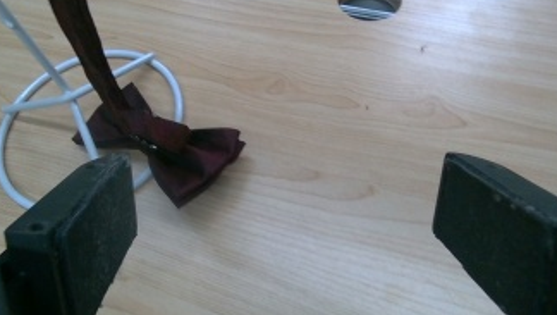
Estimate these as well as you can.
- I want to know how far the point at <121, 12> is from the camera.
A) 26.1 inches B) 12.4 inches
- B
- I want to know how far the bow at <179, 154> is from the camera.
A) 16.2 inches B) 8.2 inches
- B
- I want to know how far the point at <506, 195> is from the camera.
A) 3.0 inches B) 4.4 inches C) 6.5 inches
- A
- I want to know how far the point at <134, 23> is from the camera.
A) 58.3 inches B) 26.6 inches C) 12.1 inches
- C
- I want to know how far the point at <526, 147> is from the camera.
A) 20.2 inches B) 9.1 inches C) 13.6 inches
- B
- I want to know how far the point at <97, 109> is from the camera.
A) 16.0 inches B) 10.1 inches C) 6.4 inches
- B
